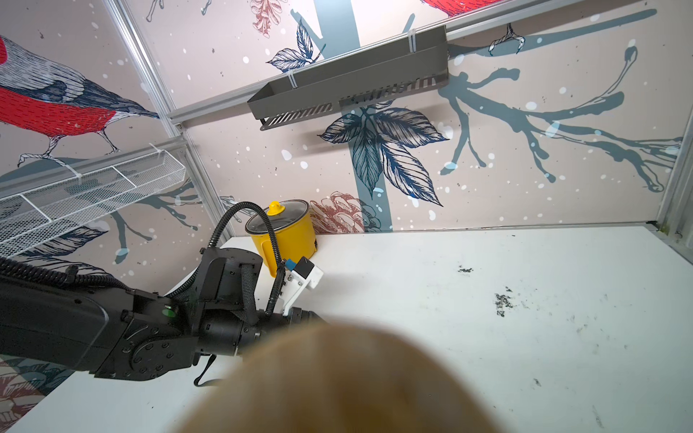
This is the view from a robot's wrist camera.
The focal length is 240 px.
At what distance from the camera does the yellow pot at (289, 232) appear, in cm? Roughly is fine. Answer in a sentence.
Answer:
The z-distance from the camera to the yellow pot at (289, 232) is 59 cm.
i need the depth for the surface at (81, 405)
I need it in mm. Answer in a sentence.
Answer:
The surface at (81, 405) appears at a camera distance of 443 mm.
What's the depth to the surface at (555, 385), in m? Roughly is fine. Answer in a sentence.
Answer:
Measured from the camera, the surface at (555, 385) is 0.30 m away.
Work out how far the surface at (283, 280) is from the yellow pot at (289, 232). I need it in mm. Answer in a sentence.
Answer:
distance from the surface at (283, 280) to the yellow pot at (289, 232) is roughly 223 mm
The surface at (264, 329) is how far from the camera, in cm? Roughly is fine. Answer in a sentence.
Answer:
From where the picture was taken, the surface at (264, 329) is about 32 cm away.
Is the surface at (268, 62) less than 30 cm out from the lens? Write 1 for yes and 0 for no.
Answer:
0
